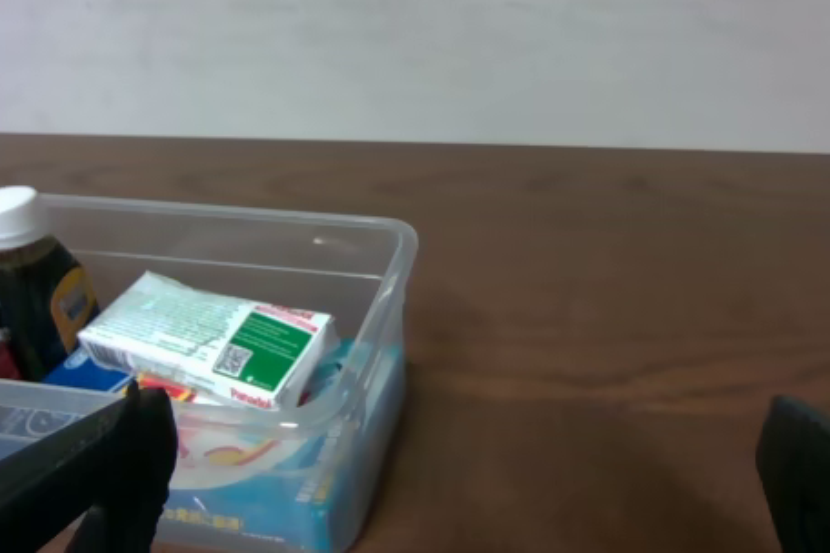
Q: In the photo, does the white cap appear to the left of the hand? Yes or no?
A: yes
Q: how much further does the gripper need to advance to be level with the white cap
[centimetres] Just the number.
A: 17.8
